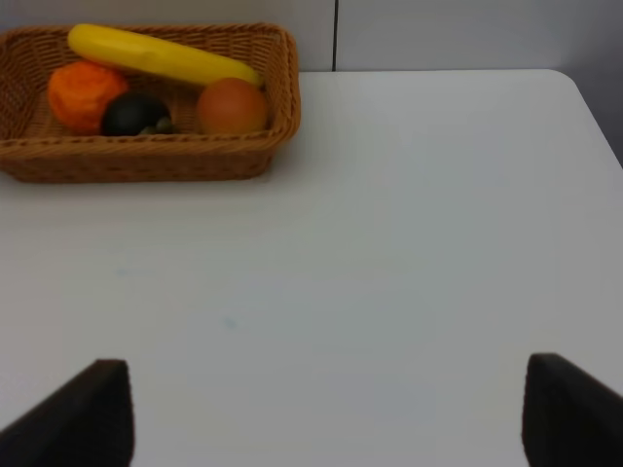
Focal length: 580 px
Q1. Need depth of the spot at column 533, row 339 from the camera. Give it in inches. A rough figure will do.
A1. ~17 inches

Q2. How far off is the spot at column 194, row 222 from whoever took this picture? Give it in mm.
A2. ~512 millimetres

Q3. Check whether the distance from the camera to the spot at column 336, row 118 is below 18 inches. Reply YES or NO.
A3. NO

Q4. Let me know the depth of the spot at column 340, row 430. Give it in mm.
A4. ~386 millimetres

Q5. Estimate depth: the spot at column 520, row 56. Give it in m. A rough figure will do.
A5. ~0.66 metres

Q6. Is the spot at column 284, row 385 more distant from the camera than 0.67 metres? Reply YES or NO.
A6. NO

